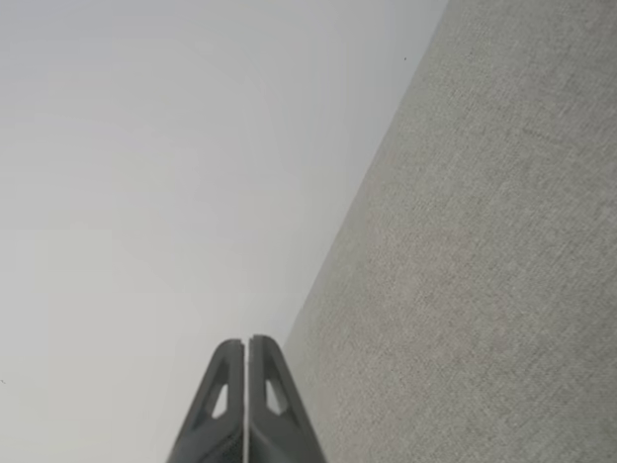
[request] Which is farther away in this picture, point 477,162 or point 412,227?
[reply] Point 412,227
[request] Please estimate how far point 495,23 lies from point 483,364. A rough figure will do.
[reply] Around 20 centimeters
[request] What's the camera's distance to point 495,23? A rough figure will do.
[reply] Around 31 centimeters
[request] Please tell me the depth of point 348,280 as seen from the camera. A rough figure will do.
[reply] Around 38 centimeters
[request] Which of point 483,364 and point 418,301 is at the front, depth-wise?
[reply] Point 483,364
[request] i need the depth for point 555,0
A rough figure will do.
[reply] Around 26 centimeters
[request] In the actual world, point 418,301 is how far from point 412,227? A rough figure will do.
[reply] Around 5 centimeters
